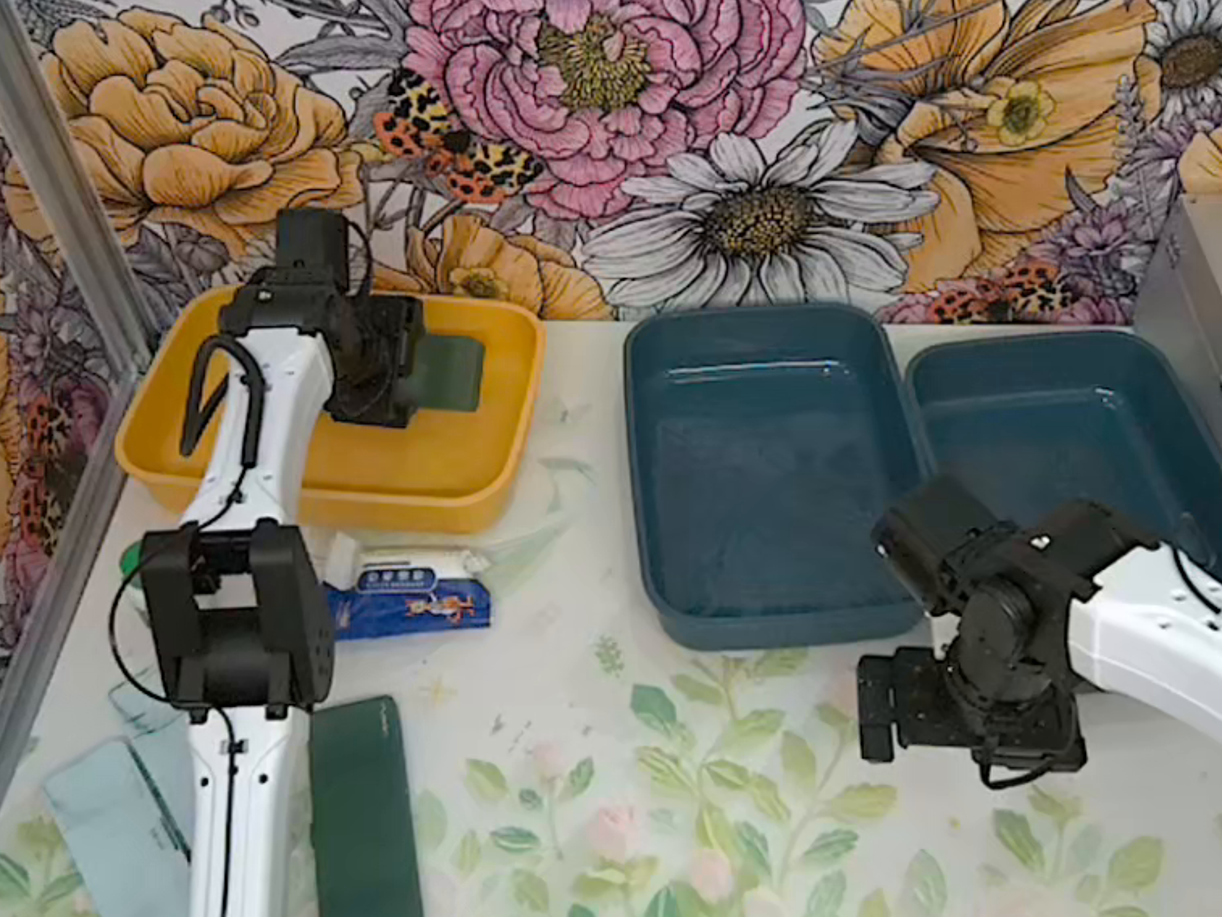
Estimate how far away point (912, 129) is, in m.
1.10
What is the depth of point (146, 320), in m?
1.25
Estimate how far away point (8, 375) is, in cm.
105.1
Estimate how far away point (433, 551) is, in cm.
103.6
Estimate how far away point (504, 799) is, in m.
0.93
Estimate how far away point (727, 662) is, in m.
1.01
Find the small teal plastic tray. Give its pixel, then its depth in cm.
(715, 391), 117.6 cm
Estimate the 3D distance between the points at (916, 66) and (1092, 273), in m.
0.32
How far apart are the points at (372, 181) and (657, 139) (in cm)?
26.9
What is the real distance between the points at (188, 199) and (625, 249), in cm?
41.4
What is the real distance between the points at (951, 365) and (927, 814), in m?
0.41
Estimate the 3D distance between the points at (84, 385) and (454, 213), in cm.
39.8
